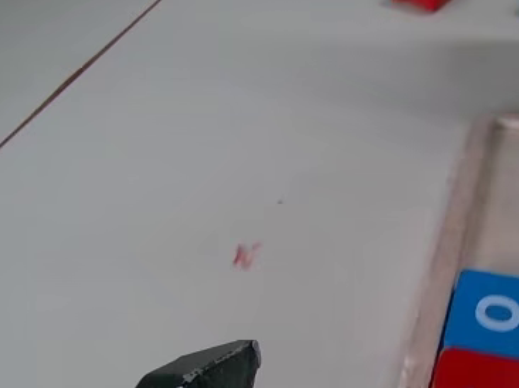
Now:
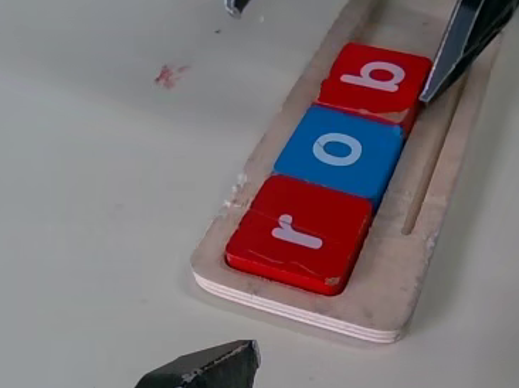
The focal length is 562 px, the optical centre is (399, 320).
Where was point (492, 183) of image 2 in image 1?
out of view
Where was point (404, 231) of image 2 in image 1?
out of view
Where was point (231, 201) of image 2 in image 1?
out of view
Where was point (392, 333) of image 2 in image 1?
out of view
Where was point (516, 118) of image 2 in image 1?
out of view
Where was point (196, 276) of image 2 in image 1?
out of view
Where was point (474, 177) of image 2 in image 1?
out of view
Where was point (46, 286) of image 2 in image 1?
out of view
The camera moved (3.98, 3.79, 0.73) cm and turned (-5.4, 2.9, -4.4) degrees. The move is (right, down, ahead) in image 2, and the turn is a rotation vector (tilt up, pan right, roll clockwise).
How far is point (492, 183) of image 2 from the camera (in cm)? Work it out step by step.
In image 1: out of view, so can't triangulate
Depth by eye ≈ 18.0 cm
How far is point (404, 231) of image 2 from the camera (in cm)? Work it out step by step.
In image 1: out of view, so can't triangulate
Depth by eye ≈ 15.8 cm
